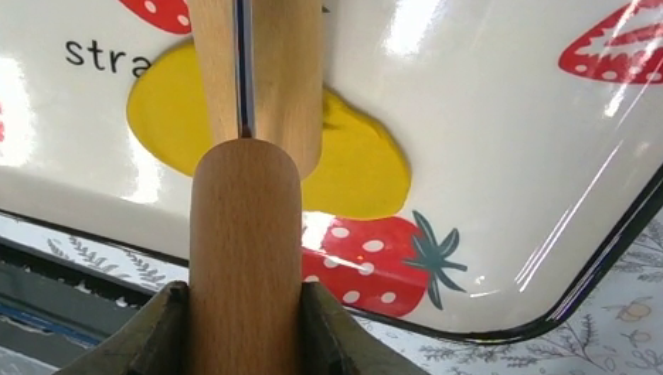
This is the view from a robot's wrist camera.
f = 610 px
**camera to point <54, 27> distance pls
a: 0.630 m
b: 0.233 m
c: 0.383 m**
b

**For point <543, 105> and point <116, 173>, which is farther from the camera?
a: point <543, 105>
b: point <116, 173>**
b

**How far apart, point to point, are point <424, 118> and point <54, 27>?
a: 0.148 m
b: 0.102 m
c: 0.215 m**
a

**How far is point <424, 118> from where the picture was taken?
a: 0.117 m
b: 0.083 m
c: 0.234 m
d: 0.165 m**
c

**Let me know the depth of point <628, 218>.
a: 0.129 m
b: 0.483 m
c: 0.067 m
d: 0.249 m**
d

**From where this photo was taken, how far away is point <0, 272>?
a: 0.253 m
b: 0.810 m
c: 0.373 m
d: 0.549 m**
c

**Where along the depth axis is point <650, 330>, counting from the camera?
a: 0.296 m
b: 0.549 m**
a

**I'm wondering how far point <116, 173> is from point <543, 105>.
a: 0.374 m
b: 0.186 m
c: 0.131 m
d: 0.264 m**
b

